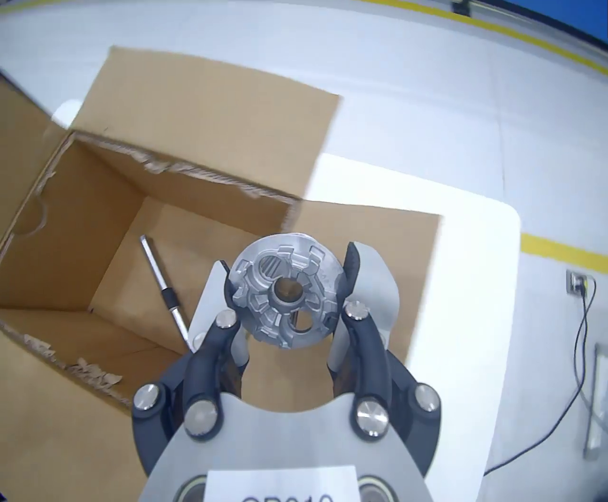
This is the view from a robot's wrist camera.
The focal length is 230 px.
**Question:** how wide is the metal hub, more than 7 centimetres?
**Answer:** no

